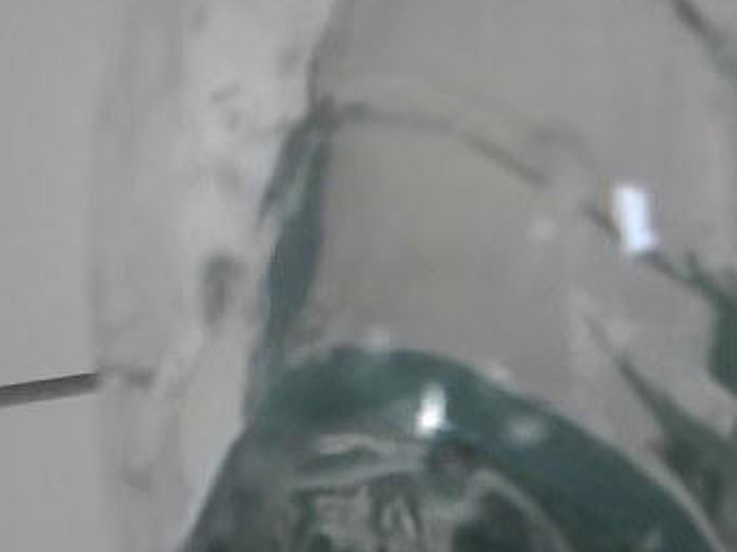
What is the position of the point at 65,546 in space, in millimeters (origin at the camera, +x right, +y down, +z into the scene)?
(-111, 100, 401)

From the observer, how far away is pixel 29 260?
1.255 ft

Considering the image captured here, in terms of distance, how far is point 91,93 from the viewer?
394mm

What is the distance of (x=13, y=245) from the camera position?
38.0cm

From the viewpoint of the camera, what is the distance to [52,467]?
0.39 meters

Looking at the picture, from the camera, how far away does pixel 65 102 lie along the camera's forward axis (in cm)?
38.9

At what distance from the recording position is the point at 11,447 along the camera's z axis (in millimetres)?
382

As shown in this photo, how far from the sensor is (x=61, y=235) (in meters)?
0.39

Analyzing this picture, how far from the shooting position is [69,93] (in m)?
0.39

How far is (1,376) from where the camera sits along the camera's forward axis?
1.237 feet
